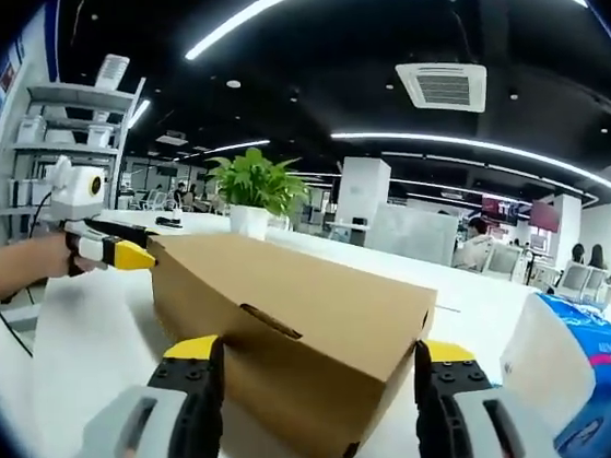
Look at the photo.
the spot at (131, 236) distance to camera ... 24.4 cm
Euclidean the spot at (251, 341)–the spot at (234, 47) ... 312.3 cm
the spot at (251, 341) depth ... 10.5 cm
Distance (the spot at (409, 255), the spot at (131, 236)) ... 109.9 cm
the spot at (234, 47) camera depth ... 206.3 cm
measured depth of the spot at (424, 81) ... 185.9 cm
